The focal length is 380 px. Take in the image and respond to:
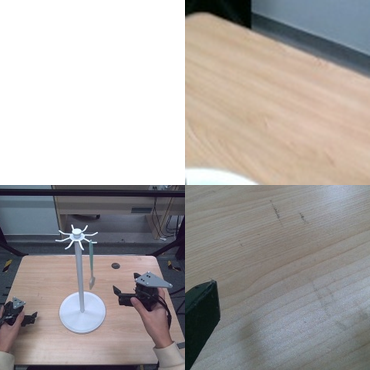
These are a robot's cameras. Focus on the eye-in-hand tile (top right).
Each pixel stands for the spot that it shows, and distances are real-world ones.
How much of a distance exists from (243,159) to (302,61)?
0.744 ft

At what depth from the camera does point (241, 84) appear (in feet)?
1.83

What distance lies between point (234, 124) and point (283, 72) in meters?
0.14

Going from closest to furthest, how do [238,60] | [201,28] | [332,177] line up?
[332,177], [238,60], [201,28]

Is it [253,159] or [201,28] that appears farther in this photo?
[201,28]

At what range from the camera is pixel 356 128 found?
1.567 ft

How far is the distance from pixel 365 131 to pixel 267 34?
63.83 inches

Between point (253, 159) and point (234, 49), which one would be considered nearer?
point (253, 159)

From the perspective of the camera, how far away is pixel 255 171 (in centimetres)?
42.2

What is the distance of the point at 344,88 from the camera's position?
1.802 ft

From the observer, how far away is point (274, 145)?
0.46 metres

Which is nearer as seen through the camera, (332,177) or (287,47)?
(332,177)

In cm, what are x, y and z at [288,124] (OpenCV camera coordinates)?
(1.6, 4.1, 48.5)

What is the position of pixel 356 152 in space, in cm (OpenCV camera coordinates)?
(9.5, 7.1, 44.3)

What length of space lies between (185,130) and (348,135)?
20.0 centimetres

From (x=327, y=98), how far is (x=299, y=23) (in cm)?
143.6

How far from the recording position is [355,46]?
5.792 feet

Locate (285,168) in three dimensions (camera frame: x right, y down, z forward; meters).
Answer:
(0.010, 0.085, 0.425)

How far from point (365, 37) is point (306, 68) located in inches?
46.82

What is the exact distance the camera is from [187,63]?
1.980 ft

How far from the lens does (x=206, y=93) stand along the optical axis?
0.54 meters

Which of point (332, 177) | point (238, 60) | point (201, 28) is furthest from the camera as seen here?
point (201, 28)

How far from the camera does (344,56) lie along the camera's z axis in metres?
1.83
